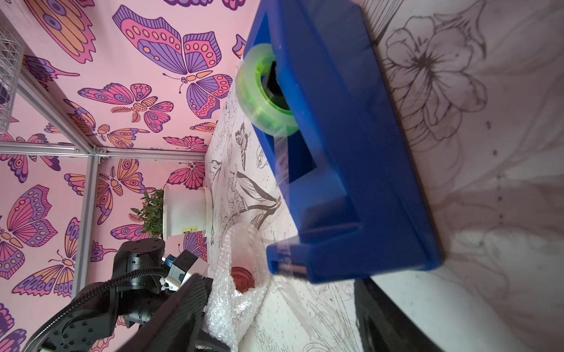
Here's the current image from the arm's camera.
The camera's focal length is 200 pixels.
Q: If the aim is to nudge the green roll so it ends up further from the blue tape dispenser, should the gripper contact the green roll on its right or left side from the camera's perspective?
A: right
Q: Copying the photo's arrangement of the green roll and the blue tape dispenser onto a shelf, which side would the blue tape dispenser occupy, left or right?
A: right
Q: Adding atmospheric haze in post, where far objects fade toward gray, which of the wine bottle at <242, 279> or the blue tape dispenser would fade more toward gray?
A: the wine bottle
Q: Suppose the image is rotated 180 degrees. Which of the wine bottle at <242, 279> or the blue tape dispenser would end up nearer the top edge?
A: the wine bottle
